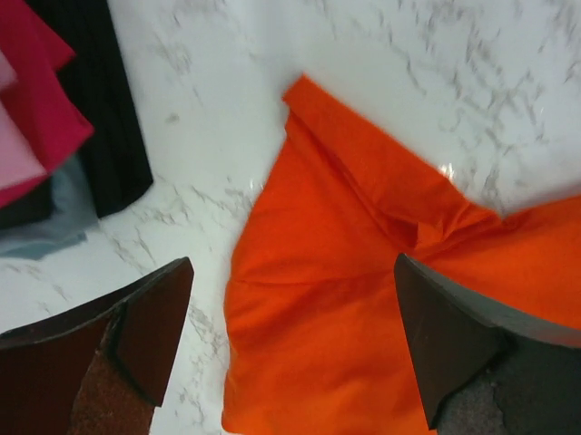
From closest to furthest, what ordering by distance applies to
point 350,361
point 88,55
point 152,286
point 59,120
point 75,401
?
point 75,401 → point 152,286 → point 59,120 → point 88,55 → point 350,361

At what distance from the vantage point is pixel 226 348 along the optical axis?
0.32 meters

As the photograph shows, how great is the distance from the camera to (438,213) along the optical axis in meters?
0.25

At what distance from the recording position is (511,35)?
229 mm

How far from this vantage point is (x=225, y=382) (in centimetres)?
32.4

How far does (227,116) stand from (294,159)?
59 millimetres

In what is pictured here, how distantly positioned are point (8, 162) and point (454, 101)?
279 millimetres

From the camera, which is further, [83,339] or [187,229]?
[187,229]

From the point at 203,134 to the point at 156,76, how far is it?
0.05 m

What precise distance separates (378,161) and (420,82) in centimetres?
6.1

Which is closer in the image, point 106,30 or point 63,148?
point 63,148

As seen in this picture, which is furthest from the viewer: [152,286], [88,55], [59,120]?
[88,55]

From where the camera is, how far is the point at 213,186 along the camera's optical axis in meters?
0.28

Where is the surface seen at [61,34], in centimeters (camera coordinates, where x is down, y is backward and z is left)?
(-12.1, -23.1, 15.4)

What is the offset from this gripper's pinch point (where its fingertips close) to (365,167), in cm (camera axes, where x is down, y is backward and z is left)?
(-5.6, -10.8, -5.2)

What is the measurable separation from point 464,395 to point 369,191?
7.24 inches

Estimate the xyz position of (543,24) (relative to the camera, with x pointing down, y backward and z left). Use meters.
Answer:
(-0.125, -0.225, -0.158)

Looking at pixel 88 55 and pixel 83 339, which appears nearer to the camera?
pixel 83 339

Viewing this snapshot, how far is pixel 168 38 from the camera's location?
251mm

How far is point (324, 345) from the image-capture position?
0.28 metres

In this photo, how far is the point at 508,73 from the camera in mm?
235

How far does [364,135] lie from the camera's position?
0.824ft

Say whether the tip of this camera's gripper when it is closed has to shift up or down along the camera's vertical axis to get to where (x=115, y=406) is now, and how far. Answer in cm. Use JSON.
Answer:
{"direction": "down", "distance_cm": 2.7}

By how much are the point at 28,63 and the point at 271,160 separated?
157 mm

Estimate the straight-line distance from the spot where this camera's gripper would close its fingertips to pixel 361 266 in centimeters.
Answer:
13.7

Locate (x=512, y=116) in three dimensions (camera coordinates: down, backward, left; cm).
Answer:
(-7.1, -24.2, -14.9)

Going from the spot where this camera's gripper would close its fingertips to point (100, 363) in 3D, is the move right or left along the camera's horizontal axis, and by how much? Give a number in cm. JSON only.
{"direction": "left", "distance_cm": 4.2}
